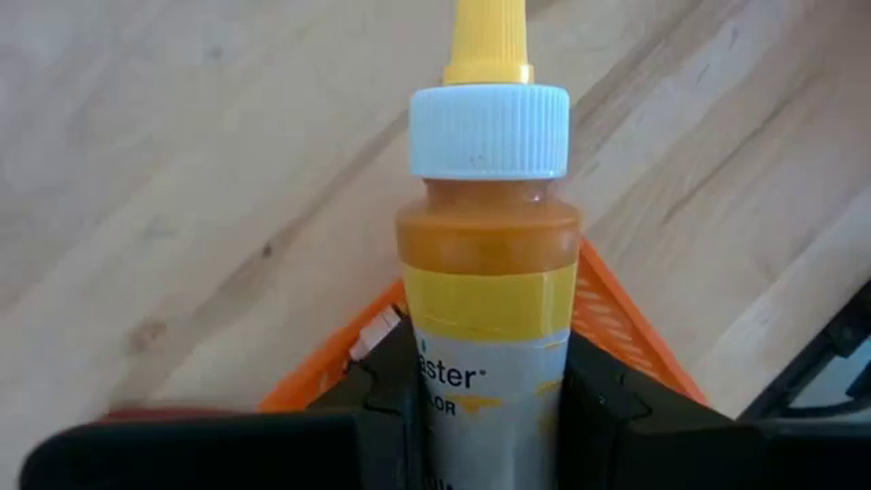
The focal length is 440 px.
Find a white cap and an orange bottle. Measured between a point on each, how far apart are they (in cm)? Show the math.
White cap: pixel (487, 129), depth ≈ 6.5 cm
Orange bottle: pixel (487, 236), depth ≈ 6.5 cm
Offset across the image ≈ 1.6 cm
Depth offset = 6.5 − 6.5 = 0.0 cm
Total distance = √(offset across the image² + depth offset²) = √(1.6² + 0.0²) = 1.6 cm
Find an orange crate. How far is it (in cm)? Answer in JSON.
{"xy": [609, 321], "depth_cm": 16.1}
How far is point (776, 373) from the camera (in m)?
0.233
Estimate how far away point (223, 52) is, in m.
0.162
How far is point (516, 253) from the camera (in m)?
0.065
